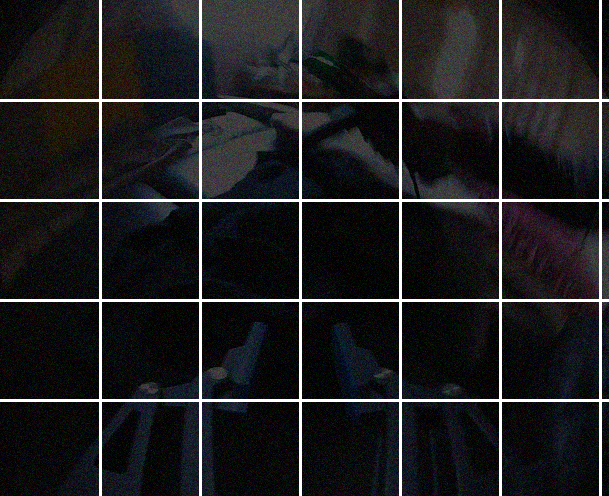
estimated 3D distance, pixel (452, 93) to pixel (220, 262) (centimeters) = 336.2
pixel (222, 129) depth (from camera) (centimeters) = 71.3
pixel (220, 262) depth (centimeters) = 18.3
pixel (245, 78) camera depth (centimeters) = 113.7
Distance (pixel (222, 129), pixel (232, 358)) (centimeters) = 85.5
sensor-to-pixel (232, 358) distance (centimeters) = 8.6
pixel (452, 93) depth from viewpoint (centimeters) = 185.1
